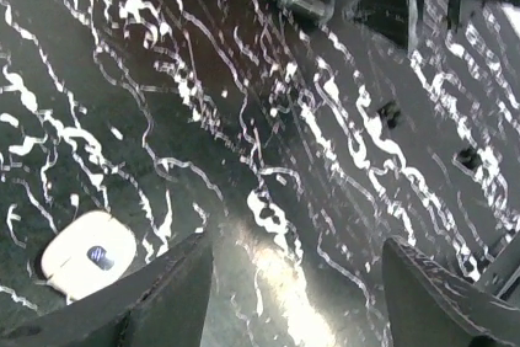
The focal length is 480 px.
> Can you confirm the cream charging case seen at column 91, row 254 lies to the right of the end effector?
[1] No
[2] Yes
[1] No
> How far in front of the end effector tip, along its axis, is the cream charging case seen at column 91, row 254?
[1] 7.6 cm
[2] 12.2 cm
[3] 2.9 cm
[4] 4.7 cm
[1] 7.6 cm
